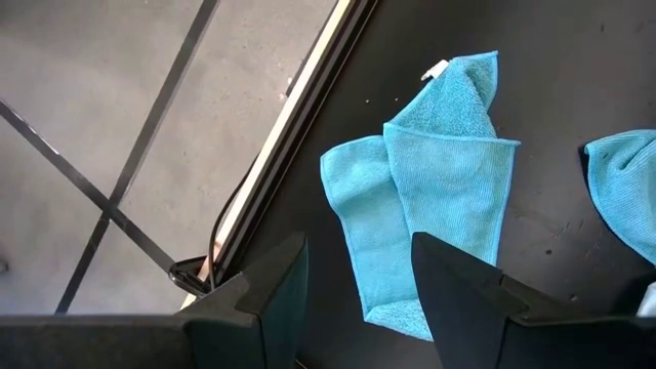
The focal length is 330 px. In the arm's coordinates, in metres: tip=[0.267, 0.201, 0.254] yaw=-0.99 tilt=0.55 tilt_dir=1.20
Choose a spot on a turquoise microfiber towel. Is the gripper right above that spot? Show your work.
Turquoise microfiber towel: pixel (622, 153)
Spot straight below the gripper: (424, 226)
Offset right in the picture ≈ 0.170 m
Offset up in the picture ≈ 0.063 m
Picture right, in the arm's axes = (cos(yaw), sin(yaw)) = (cos(-0.99), sin(-0.99)) = (0.549, -0.836)
Picture up, in the arm's axes = (-sin(yaw), cos(yaw)) = (0.836, 0.549)
Move = offset right × picture right + offset up × picture up = 0.170 × (0.549, -0.836) + 0.063 × (0.836, 0.549) = (0.146, -0.108) m
Target = tip + move = (0.267, 0.201) + (0.146, -0.108) = (0.413, 0.093) m
Length of the move = √(0.146² + (-0.108)²) = 0.182 m
Lined up (within 0.02 m)? 0.182 ≥ 0.02, so no
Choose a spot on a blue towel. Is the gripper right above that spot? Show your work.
Blue towel: pixel (417, 179)
Spot straight below the gripper: (424, 226)
Offset right in the picture ≈ -0.003 m
Offset up in the picture ≈ 0.047 m
Picture right, in the arm's axes = (cos(yaw), sin(yaw)) = (cos(-0.99), sin(-0.99)) = (0.549, -0.836)
Picture up, in the arm's axes = (-sin(yaw), cos(yaw)) = (0.836, 0.549)
Move = offset right × picture right + offset up × picture up = -0.003 × (0.549, -0.836) + 0.047 × (0.836, 0.549) = (0.038, 0.028) m
Target = tip + move = (0.267, 0.201) + (0.038, 0.028) = (0.305, 0.229) m
Length of the move = √(0.038² + 0.028²) = 0.047 m
Lined up (within 0.02 m)? 0.047 ≥ 0.02, so no
